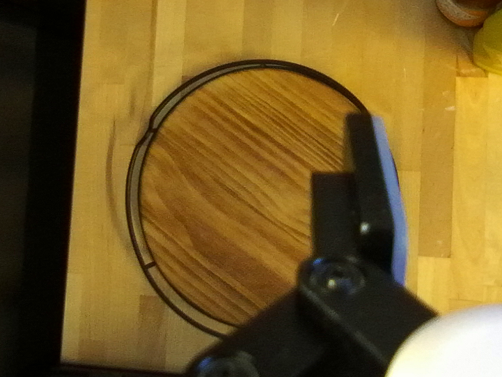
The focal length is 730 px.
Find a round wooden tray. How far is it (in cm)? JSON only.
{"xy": [245, 132], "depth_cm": 65.4}
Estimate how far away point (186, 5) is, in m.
0.70
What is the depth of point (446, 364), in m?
0.07
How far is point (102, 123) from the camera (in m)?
0.70
